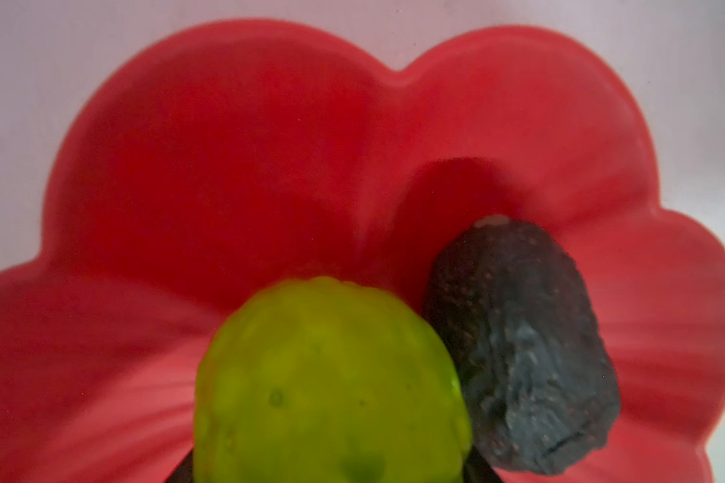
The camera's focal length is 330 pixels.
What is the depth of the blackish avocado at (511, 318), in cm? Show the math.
Real size ≈ 7.6 cm
Endpoints: (474, 225), (570, 465)
Size in the image = √((570 − 474)² + (465 − 225)²) = 258 px
Distance from the camera = focal length × real size ÷ size in the image = 330 × 7.6 ÷ 258 = 9.7 cm
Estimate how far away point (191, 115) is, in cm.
6.7
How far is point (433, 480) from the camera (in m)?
0.07
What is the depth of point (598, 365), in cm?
9.7
